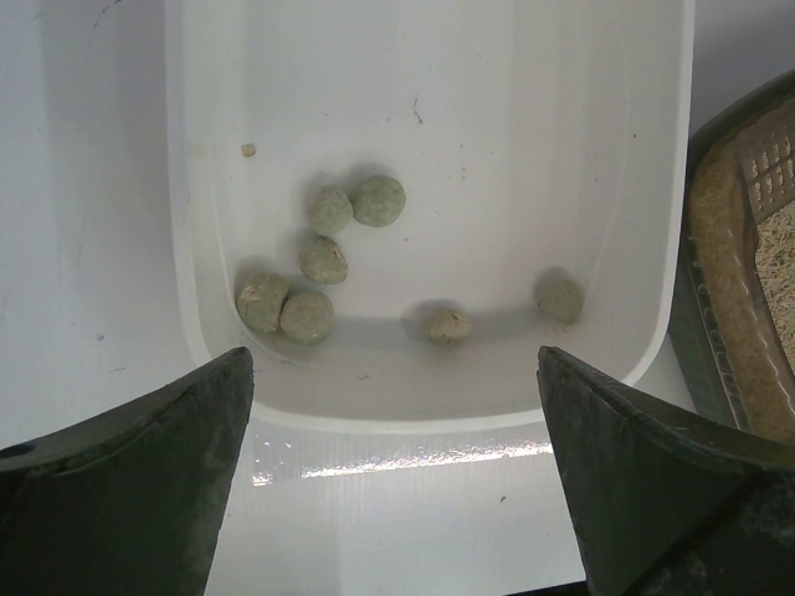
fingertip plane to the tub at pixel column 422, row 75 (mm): 234
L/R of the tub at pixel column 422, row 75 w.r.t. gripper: right
